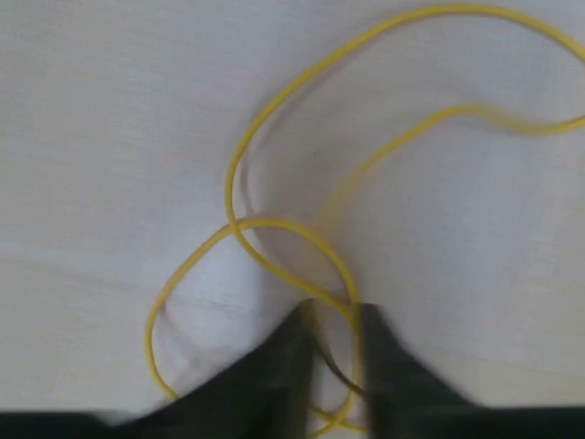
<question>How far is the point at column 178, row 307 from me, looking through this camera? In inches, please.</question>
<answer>6.5 inches</answer>
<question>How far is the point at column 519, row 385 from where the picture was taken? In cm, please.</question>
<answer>16.4 centimetres</answer>
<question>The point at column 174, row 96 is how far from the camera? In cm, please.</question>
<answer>14.7 centimetres</answer>
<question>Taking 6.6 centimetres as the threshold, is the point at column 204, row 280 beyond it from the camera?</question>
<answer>yes</answer>
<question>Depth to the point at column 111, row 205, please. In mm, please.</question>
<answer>157 millimetres</answer>
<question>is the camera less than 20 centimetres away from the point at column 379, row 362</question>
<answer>yes</answer>
